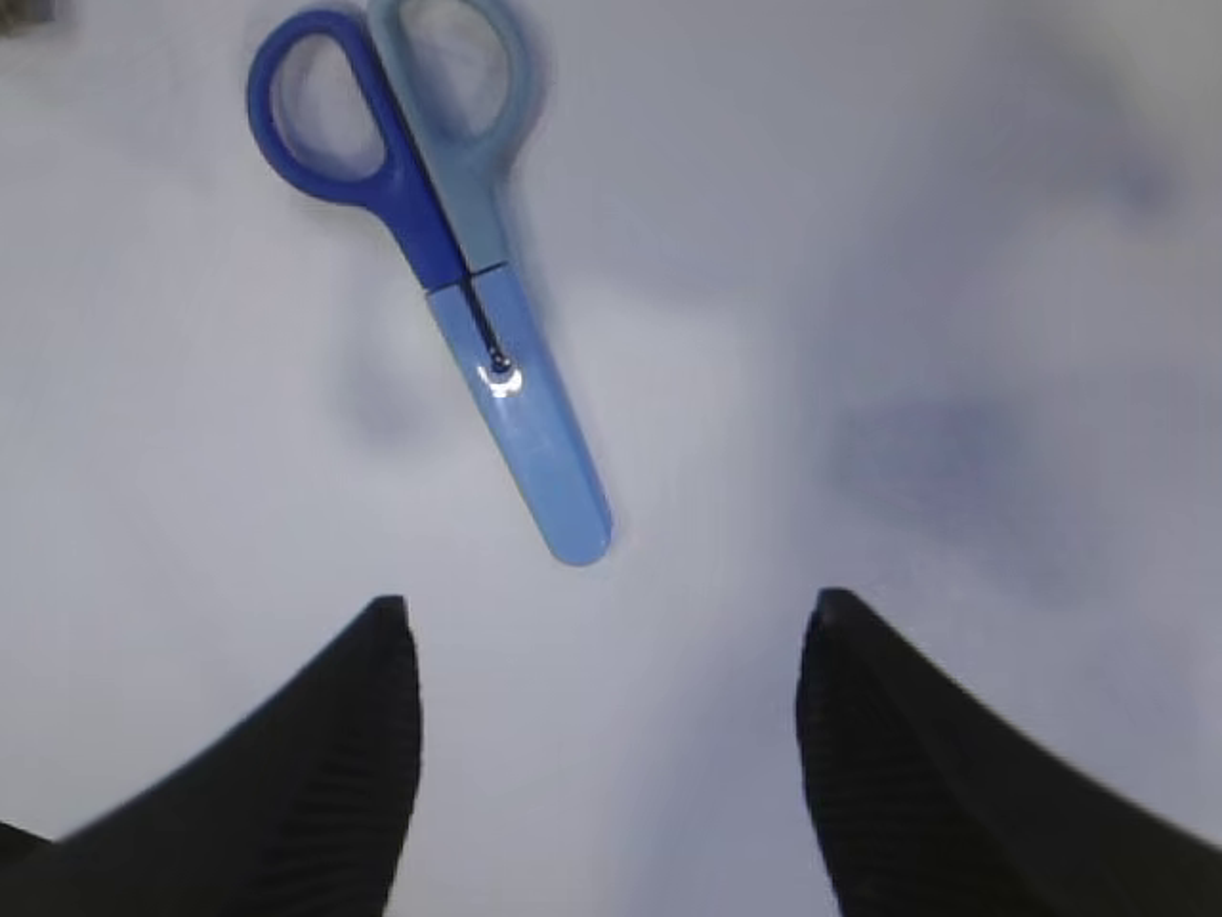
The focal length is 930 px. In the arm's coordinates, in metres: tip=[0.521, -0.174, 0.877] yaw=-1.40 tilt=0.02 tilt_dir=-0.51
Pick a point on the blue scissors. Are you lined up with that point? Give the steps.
Blue scissors: at (430, 190)
Going straight down, the gripper lands at: (594, 385)
Gap right in the image ≈ -0.031 m
Gap up in the image ≈ 0.040 m
Image right, in the arm's axes = (cos(yaw), sin(yaw)) = (cos(-1.40), sin(-1.40)) = (0.170, -0.985)
Image up, in the arm's axes = (-sin(yaw), cos(yaw)) = (0.985, 0.170)
Move = gap right * image right + gap up * image up = -0.031 * (0.170, -0.985) + 0.040 * (0.985, 0.170) = (0.034, 0.037) m
New position = tip + move = (0.521, -0.174) + (0.034, 0.037) = (0.555, -0.137) m
Length of the move = sqrt(0.034^2 + 0.037^2) = 0.050 m
Lined up (within 0.02 m)? 0.050 >= 0.02, so no
